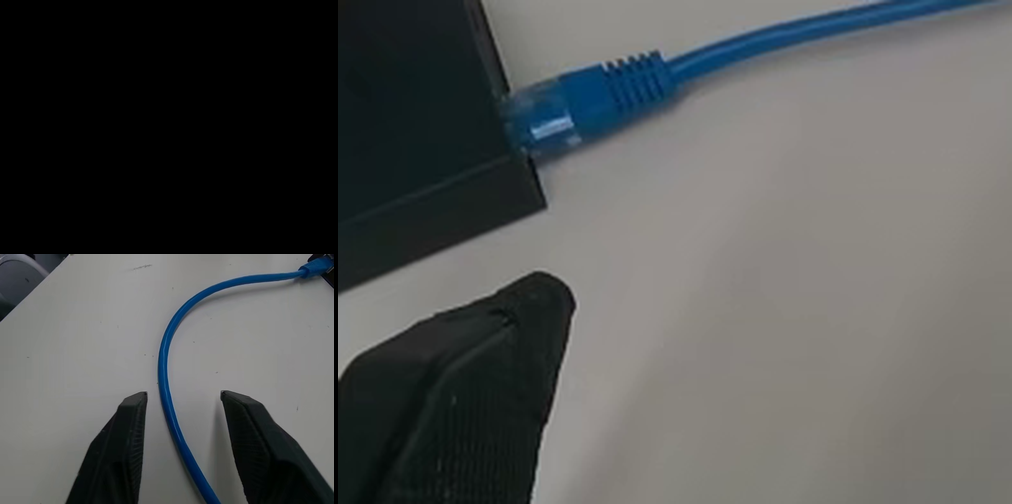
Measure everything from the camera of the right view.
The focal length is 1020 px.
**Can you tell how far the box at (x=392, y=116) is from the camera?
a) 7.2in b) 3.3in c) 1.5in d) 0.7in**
a

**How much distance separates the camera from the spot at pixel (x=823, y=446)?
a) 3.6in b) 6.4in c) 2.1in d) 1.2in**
b

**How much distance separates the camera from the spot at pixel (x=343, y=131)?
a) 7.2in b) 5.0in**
a

